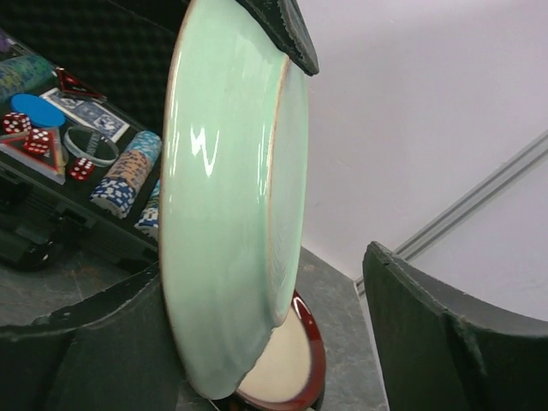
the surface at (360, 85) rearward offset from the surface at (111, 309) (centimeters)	52.7
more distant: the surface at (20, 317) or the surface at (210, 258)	surface at (20, 317)
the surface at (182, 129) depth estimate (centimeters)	9.9
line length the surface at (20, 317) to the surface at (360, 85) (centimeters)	54.8
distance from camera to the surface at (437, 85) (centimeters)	60.9
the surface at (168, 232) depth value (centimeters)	9.8
